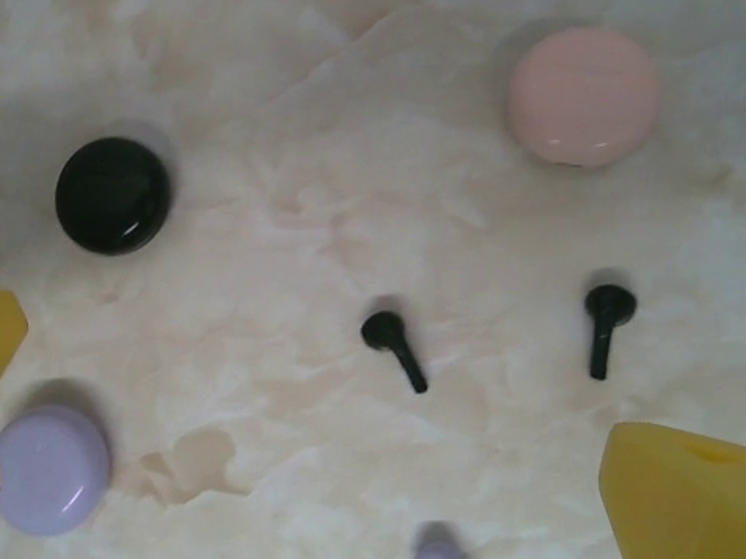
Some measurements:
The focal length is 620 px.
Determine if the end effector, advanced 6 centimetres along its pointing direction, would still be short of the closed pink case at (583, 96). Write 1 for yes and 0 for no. 1
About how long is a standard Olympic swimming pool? 50 metres
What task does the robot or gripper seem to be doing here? It seems to be sorting or putting away earbuds with their matching coloured cases.
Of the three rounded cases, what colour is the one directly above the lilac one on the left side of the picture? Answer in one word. Black
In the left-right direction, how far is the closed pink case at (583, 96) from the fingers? It's 9.8 centimetres right.
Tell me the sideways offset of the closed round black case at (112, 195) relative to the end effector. 7.3 centimetres left, approximately.
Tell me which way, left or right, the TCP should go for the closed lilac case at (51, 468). For the closed lilac case at (51, 468), it's left.
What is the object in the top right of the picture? It is a closed, rounded pink case, like one for earbuds.
